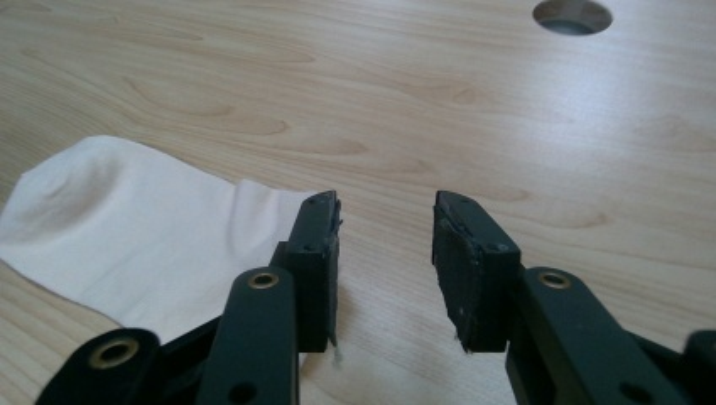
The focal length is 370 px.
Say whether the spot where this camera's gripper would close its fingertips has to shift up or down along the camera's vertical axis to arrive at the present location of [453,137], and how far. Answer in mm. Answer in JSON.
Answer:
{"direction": "up", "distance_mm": 41}

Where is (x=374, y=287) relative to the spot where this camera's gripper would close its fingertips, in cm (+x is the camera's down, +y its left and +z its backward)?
(2.9, 0.2, -4.1)

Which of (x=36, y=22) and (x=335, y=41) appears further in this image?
(x=36, y=22)

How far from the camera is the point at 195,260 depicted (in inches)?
6.65

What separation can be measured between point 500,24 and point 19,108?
33.6cm

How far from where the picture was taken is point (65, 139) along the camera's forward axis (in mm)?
227

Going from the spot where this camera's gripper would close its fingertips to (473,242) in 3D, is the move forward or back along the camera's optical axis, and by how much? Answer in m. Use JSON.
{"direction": "back", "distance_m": 0.037}

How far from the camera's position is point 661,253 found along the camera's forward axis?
0.490 feet

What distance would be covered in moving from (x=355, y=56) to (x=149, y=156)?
0.468 feet

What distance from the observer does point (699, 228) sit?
0.15 metres

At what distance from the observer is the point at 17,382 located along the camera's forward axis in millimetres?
145

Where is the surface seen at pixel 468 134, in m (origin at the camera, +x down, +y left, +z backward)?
(-0.036, -0.060, -0.196)

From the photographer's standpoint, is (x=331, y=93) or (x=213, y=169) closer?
(x=213, y=169)

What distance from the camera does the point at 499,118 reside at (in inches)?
7.90

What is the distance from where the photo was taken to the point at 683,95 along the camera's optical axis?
0.20 m

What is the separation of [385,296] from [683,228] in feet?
0.42

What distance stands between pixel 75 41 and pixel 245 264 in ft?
0.90

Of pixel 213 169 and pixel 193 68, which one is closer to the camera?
pixel 213 169

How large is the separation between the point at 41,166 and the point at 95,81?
0.08m

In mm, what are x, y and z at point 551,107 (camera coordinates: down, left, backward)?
(-53, -107, -202)

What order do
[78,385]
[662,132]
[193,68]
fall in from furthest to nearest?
1. [193,68]
2. [662,132]
3. [78,385]

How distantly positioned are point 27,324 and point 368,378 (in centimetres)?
15.0

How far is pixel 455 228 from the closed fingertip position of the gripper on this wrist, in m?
0.03

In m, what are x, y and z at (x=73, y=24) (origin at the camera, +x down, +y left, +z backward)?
(-0.153, 0.244, -0.313)

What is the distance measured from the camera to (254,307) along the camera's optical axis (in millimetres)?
64

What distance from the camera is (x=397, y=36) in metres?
0.26

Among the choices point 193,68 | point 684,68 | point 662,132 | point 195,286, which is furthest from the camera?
point 193,68
